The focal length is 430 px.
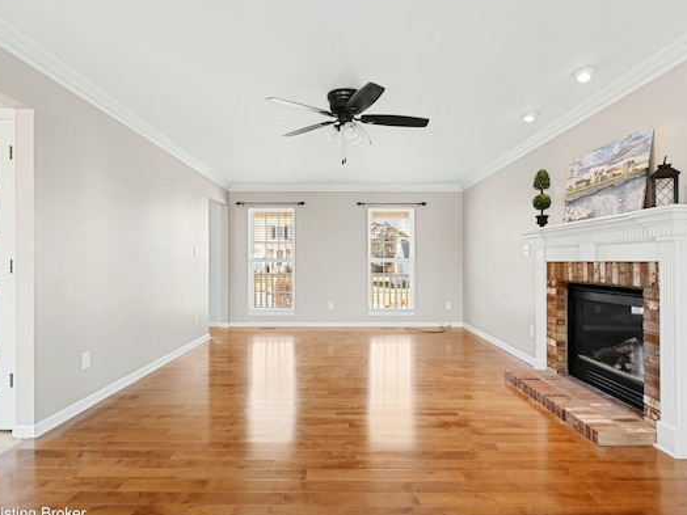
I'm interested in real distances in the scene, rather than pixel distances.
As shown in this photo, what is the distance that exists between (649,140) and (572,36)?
974 mm

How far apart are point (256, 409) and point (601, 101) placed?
12.2 ft

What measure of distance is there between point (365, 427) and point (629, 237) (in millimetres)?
2263

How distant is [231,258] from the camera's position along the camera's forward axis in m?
7.66

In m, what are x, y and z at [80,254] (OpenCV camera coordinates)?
(-2.04, -0.02, 3.41)

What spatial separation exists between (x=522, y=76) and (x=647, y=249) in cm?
149

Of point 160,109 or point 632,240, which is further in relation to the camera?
point 160,109

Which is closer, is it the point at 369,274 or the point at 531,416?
the point at 531,416

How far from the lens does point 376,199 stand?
7576 mm

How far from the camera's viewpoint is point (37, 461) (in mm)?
2572

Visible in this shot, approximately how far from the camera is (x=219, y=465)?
2.49 m

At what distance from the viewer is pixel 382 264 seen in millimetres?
7650

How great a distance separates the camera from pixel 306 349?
18.8ft

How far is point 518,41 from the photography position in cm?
260

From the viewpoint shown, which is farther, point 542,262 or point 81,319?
point 542,262

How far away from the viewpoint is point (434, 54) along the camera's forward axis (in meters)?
2.78

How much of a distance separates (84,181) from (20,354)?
53.8 inches

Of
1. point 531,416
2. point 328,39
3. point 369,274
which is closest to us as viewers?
point 328,39

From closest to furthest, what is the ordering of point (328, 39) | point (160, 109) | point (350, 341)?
point (328, 39), point (160, 109), point (350, 341)

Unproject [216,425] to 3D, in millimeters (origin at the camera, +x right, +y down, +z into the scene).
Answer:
(-907, 1210, 3109)

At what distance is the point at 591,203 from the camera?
3447 mm

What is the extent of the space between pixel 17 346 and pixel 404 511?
8.76 feet

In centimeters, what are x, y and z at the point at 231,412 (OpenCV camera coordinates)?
(-87, 121, 337)
